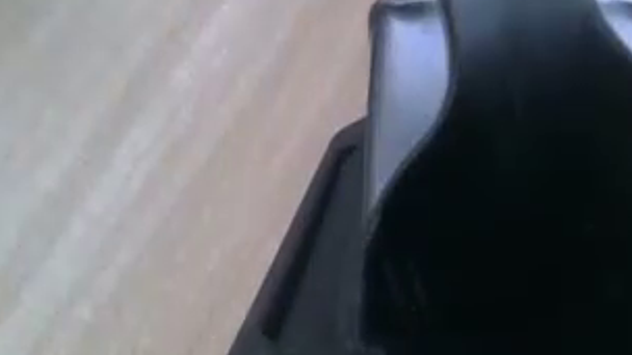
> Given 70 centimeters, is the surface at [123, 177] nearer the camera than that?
yes
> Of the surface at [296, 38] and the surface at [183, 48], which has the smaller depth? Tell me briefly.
The surface at [183, 48] is closer.
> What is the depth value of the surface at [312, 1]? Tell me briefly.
Close to 34.9 centimeters.
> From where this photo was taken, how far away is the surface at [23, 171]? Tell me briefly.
Maybe 25.4 centimeters.
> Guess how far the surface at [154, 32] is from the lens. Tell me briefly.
Somewhere near 28.1 centimeters.
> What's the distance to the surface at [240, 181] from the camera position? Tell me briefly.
I'd say 33.7 centimeters.
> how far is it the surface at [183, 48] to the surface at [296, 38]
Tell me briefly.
My estimate is 7.1 centimeters.
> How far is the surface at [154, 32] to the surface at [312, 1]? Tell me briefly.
9.7 centimeters or so.
